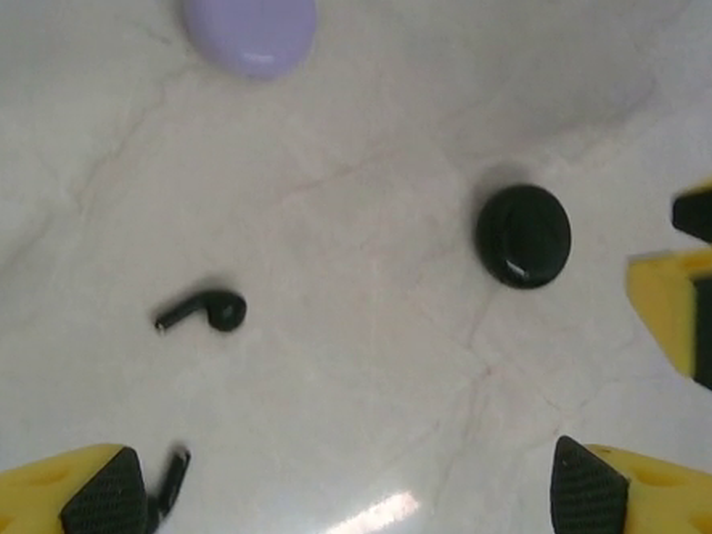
How long would a straight line from the spot at pixel (683, 172) to the spot at pixel (534, 497) be, in meters? No need to be exact. Digits only.

0.21

I'm checking: the spot at pixel (211, 235) further than 0.31 m from the camera? (yes/no)

No.

What's the camera's distance to the spot at pixel (550, 306), in meters? No need to be exact. Digits only.

0.32

